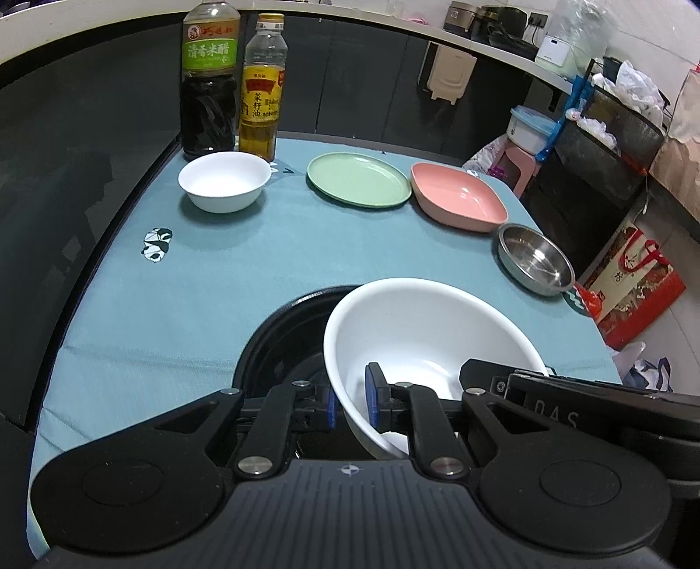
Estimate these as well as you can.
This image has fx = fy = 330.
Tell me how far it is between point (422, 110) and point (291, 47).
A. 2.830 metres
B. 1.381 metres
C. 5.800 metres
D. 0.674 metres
D. 0.674 metres

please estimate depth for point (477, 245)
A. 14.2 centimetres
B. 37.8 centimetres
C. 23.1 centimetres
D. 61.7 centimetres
B. 37.8 centimetres

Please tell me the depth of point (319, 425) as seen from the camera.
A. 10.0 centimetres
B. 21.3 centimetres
A. 10.0 centimetres

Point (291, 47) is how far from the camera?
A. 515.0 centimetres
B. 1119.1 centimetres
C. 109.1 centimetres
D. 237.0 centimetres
C. 109.1 centimetres

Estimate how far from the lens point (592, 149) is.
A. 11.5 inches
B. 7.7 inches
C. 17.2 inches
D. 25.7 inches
D. 25.7 inches

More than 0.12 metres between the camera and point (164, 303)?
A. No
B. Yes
B. Yes

